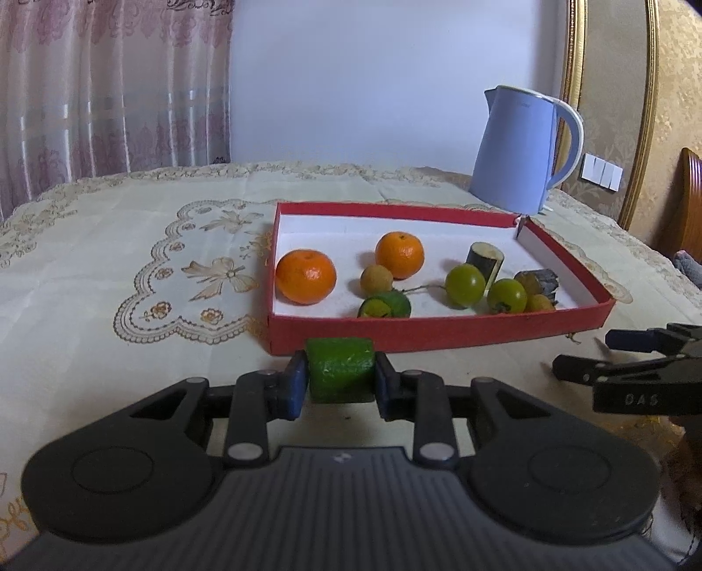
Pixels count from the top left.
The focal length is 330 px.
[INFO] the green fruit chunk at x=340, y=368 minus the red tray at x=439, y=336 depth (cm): -7
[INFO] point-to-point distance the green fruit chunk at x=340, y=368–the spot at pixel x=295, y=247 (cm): 21
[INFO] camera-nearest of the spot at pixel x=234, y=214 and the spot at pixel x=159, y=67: spot at pixel x=234, y=214
